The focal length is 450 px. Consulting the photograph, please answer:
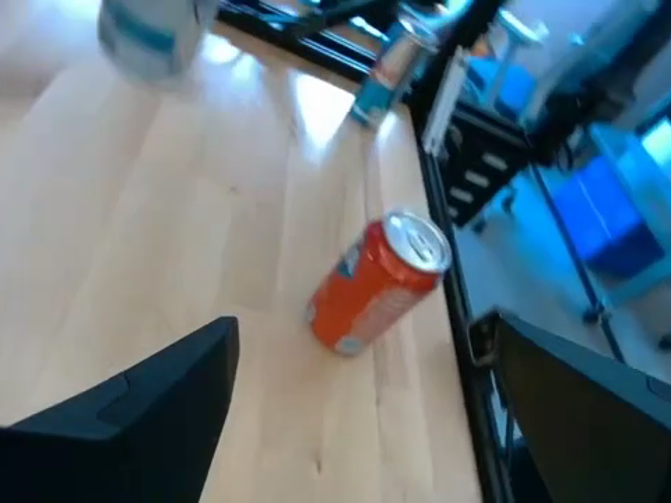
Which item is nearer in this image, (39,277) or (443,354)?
(39,277)

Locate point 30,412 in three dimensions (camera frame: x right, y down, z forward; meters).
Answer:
(-0.176, 0.093, 0.253)

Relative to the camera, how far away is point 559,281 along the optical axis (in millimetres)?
2246

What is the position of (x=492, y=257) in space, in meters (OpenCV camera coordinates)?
(0.717, 0.029, 2.084)

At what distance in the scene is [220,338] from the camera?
0.09m

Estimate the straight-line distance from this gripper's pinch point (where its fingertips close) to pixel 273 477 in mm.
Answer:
231

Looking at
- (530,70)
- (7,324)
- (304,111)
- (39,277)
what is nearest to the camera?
(7,324)

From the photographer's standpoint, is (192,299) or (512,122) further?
(512,122)

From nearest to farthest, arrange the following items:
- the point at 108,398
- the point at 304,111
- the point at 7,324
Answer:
the point at 108,398 < the point at 7,324 < the point at 304,111

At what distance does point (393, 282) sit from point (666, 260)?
2.24m

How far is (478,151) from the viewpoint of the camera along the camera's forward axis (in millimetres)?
766

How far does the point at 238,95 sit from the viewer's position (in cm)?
52.4

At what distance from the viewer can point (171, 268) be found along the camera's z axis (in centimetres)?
35.1

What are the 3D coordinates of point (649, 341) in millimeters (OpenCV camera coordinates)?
(1553, 447, 2254)

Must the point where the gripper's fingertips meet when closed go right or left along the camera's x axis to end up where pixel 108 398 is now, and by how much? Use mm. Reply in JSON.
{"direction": "left", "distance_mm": 40}

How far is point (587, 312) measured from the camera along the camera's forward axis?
7.073 ft

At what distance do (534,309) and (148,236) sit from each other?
1954mm

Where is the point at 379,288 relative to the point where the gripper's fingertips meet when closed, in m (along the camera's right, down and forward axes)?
(0.022, 0.005, 0.199)

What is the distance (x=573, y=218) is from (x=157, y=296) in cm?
272.2

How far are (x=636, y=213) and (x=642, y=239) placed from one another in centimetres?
14.5

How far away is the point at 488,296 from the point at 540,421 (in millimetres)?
1913

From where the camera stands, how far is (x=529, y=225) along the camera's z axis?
2.44 m

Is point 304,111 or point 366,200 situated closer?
point 366,200

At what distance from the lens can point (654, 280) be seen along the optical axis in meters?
2.04

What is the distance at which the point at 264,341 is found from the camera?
0.35 m

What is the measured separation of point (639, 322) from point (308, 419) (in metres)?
2.54

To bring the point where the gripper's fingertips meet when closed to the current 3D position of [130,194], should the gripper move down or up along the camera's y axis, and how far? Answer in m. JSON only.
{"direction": "up", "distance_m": 0.068}
